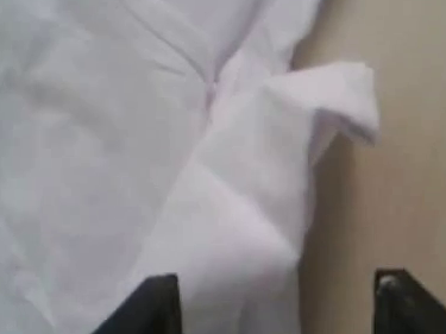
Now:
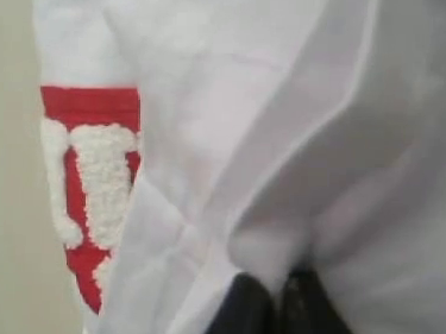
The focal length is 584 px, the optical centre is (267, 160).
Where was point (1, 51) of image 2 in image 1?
out of view
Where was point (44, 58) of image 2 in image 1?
out of view
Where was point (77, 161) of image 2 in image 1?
out of view
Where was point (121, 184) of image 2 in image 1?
out of view
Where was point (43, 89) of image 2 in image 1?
out of view
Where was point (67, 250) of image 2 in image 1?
out of view
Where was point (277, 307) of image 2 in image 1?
on the gripper
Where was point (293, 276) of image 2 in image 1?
on the gripper
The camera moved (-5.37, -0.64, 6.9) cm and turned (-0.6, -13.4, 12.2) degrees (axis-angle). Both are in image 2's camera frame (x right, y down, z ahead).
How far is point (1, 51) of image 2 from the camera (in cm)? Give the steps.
Same point in image 1: out of view, so can't triangulate
Depth by eye ≈ 27.0 cm
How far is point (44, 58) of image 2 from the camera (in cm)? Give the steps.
Same point in image 1: out of view, so can't triangulate
Depth by eye ≈ 20.7 cm
